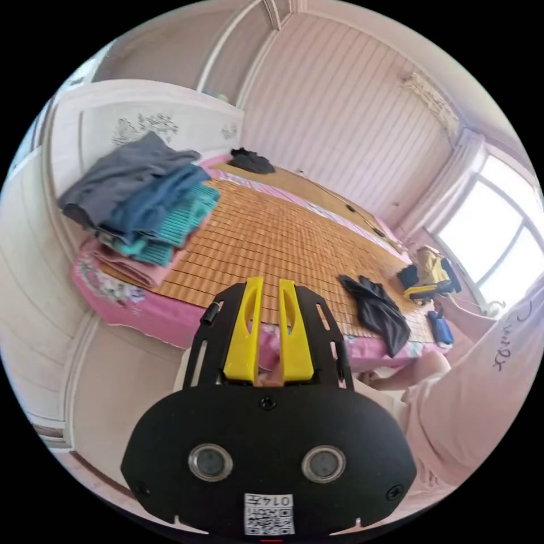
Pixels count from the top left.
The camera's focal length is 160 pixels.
Prompt: distance from camera to the surface at <164, 323>?
Response: 33.0cm

Prompt: distance from camera to the surface at <216, 148>?
Response: 99.4cm

Prompt: distance from camera to the surface at <188, 335>?
Response: 35.0cm

Prompt: distance from camera to the surface at <161, 191>?
Response: 24.2cm

Prompt: distance from camera to the surface at <368, 165>?
Response: 147.1cm

